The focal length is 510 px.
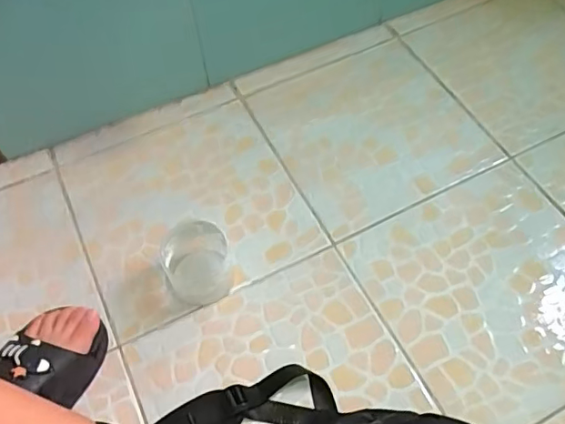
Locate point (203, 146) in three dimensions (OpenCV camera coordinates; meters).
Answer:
(-0.117, -0.096, 0.758)

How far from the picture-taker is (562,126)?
784 mm

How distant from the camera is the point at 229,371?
0.602m

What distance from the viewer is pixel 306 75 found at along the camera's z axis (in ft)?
2.785

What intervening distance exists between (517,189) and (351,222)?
242 mm

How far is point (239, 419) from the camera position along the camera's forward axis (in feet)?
1.874

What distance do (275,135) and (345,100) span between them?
12.9 cm

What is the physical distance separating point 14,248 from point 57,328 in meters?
0.176

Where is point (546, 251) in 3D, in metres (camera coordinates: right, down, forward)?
(0.351, 0.053, 0.682)

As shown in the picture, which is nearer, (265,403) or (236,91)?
(265,403)

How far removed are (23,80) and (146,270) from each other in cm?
64.2

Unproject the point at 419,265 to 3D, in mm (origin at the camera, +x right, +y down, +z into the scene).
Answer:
(179, 69, 668)

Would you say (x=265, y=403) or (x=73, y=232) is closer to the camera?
(x=265, y=403)

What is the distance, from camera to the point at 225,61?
1.044 m

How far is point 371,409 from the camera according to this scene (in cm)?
56.7

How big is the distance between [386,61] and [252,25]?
0.893 ft

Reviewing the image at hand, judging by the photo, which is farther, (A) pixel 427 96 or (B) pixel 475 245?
(A) pixel 427 96

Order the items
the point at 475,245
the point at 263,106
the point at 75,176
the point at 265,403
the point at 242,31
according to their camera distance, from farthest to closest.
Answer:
1. the point at 242,31
2. the point at 263,106
3. the point at 75,176
4. the point at 475,245
5. the point at 265,403

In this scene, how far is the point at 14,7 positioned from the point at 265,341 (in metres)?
0.752

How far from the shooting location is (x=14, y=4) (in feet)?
2.973

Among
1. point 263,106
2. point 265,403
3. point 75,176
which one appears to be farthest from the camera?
point 263,106

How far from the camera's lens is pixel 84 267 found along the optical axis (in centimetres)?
68.6

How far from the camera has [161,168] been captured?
746 mm
